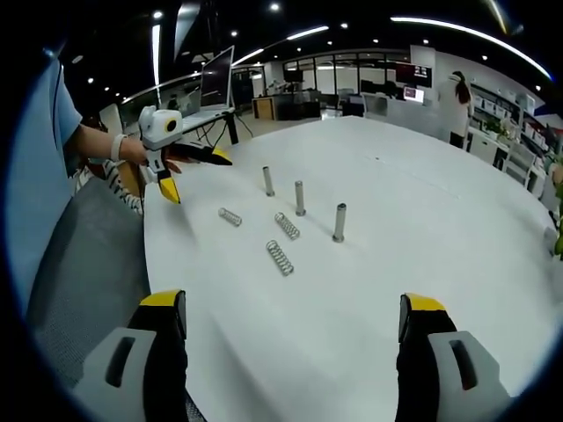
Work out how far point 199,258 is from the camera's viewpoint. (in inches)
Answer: Approx. 9.8 in
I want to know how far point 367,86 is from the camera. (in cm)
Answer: Approx. 384.5 cm
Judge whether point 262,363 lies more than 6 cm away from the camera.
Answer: Yep
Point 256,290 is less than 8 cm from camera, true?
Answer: Nope
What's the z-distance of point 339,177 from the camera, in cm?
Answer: Approx. 39.7 cm
